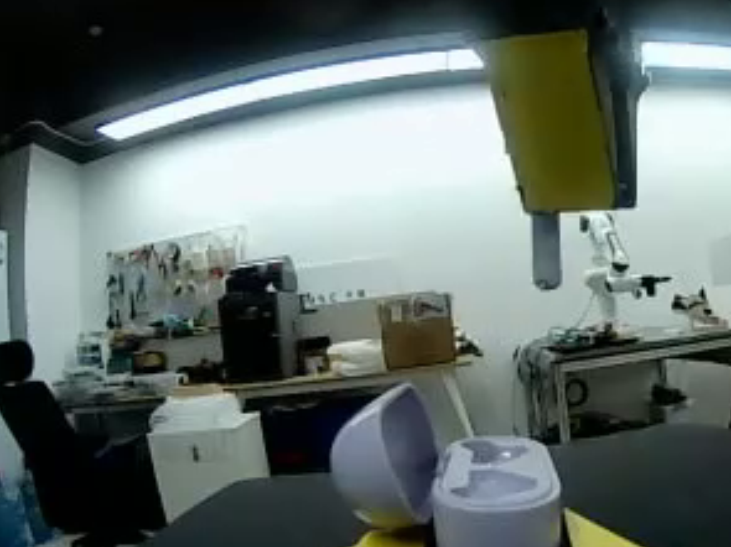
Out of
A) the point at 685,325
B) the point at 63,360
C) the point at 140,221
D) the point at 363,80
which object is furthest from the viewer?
the point at 140,221

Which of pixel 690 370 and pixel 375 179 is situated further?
pixel 375 179

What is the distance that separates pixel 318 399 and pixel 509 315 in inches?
46.47

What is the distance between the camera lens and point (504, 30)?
0.088 meters

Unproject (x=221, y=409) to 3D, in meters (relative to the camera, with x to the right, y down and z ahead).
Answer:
(-0.661, 0.578, 2.220)

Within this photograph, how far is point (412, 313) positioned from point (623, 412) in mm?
1476

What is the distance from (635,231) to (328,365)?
6.436ft

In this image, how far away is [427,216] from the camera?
10.216 feet

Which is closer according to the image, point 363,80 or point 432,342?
point 432,342

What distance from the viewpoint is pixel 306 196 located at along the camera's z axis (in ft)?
10.858

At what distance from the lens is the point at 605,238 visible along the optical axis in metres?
2.564

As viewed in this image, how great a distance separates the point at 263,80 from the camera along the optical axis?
116.24 inches

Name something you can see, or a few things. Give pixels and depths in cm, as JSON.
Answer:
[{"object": "open lavender earbud case", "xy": [496, 525], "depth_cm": 8.5}]

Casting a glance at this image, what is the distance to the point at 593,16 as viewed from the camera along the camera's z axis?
0.079 m

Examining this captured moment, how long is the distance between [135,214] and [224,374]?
1475mm

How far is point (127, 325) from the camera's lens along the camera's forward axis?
3.470 m

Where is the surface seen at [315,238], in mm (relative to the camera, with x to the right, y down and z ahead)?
(-311, -214, 3243)

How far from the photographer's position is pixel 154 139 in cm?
367.7
